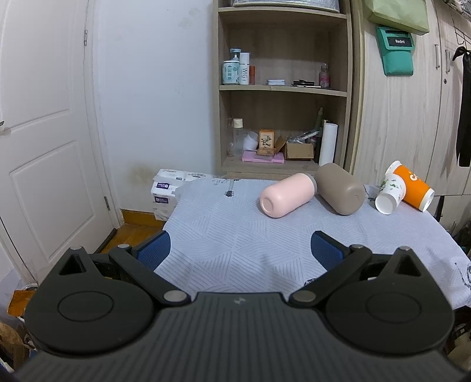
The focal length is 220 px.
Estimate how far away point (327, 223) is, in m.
0.376
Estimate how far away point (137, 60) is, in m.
1.018
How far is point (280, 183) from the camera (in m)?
0.395
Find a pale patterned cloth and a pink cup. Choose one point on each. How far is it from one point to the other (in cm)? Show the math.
Pale patterned cloth: pixel (235, 235), depth: about 34.8 cm
Pink cup: pixel (287, 194), depth: about 38.1 cm
Offset across the image: about 11.0 cm
Depth offset = 38.1 - 34.8 = 3.3 cm
Straight-line distance = sqrt(offset across the image^2 + depth offset^2) = sqrt(11.0^2 + 3.3^2) = 11.5 cm
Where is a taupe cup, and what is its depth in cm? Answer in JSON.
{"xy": [339, 187], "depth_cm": 37.9}
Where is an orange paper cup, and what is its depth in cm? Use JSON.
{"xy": [413, 186], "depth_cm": 39.5}
